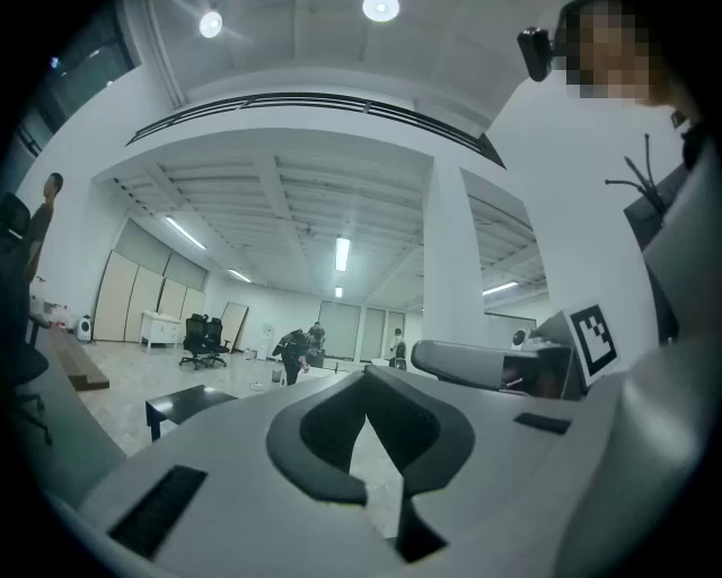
**What's the distance to the spot at x=204, y=265 from the camera position?**
Around 13.5 ft

**Between the spot at x=260, y=334 and the spot at x=455, y=381, which is further from where the shot was taken?**
The spot at x=260, y=334

**quick q: the spot at x=359, y=234 under 20 ft from the cam? Answer yes or no.**
Yes

**I want to know how far the spot at x=362, y=351 is from the camera.**
Around 17.5 ft

**So how far away from us is the spot at x=270, y=331 in this picture?**
Around 16.7 ft

**how far away is the spot at x=243, y=342 from the camera in this shot**
Around 15.8 ft

